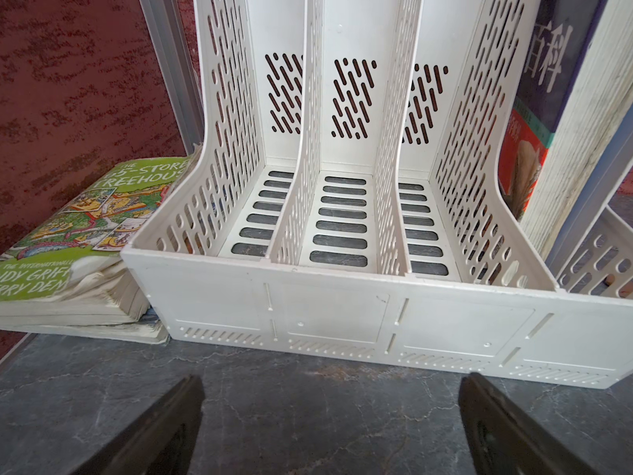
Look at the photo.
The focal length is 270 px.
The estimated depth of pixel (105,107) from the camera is 316 millimetres.
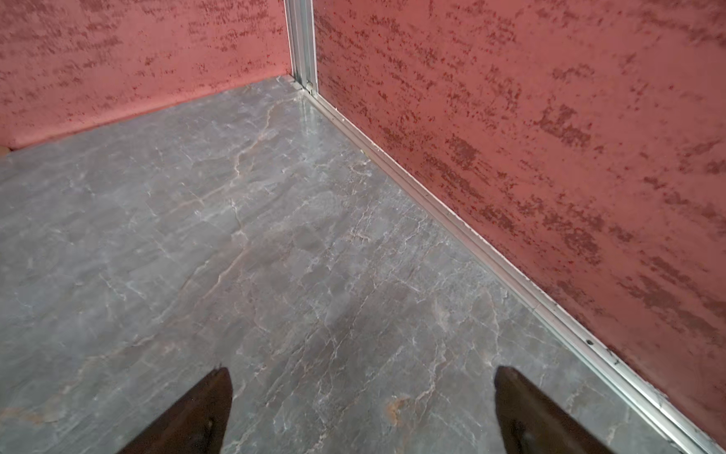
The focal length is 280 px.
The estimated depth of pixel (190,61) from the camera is 407 millimetres.
